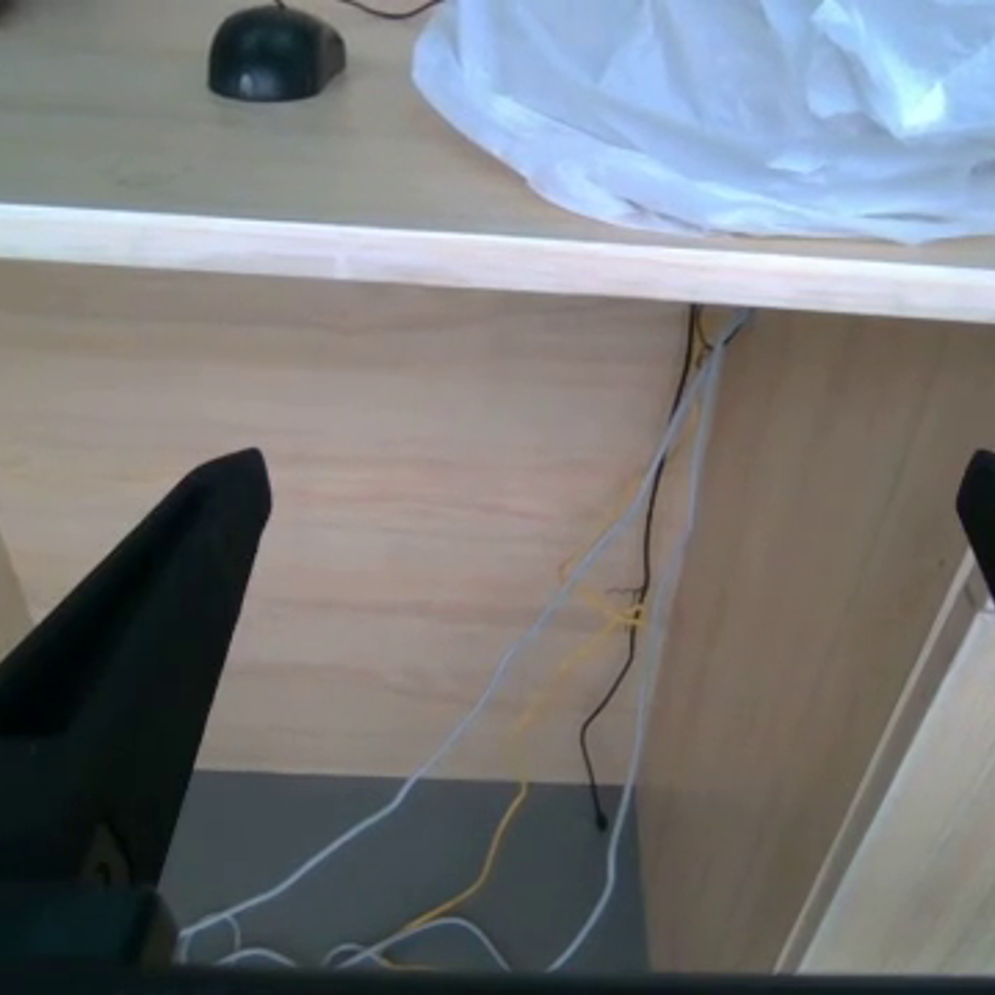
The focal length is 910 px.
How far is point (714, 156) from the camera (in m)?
0.278
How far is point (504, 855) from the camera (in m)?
1.133
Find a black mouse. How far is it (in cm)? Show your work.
Location: (275, 45)
Endpoints: (211, 53), (344, 53)
Apparent size = 344 - 211 = 133 px
True size: about 6.4 cm
Distance from the camera = focal length * true size / apparent size = 910 * 6.4 / 133 = 43.8 cm
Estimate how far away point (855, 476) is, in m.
0.522
